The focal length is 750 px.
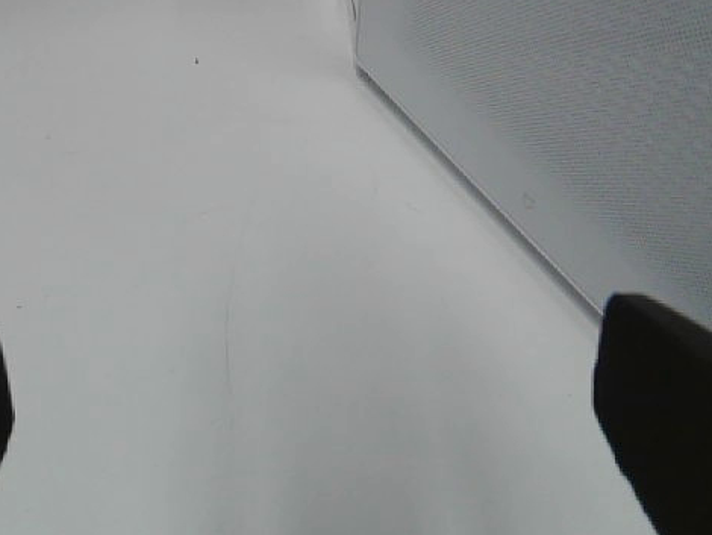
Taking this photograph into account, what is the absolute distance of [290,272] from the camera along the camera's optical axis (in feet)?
1.421

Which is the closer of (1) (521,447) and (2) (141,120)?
(1) (521,447)

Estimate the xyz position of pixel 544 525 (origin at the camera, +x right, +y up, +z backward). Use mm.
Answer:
(85, -117, -360)

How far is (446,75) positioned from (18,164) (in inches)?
10.89

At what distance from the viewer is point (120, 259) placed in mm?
430

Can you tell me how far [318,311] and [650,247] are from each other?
0.171 metres

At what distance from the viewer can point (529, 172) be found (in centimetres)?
41.8

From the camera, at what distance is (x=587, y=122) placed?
36.3 centimetres

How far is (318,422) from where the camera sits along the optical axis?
381mm

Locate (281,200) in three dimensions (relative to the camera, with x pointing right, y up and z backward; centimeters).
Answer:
(-4.7, 4.2, -46.4)

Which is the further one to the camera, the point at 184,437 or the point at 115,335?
the point at 115,335

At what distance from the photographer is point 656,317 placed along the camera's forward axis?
114mm

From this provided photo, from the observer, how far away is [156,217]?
45.0 centimetres

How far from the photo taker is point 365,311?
42.1 centimetres

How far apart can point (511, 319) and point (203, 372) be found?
0.170 meters

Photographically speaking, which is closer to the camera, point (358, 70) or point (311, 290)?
point (311, 290)

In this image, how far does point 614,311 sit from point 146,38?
0.507 meters

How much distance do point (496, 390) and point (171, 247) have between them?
0.654ft

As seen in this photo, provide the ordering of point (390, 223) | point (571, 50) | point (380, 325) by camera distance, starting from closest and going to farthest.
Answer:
point (571, 50) < point (380, 325) < point (390, 223)

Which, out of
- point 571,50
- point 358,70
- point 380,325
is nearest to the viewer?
point 571,50

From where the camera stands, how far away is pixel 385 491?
0.363 metres

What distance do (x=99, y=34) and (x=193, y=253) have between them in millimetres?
228

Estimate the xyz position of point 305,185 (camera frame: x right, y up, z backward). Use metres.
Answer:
(-0.032, 0.052, -0.473)
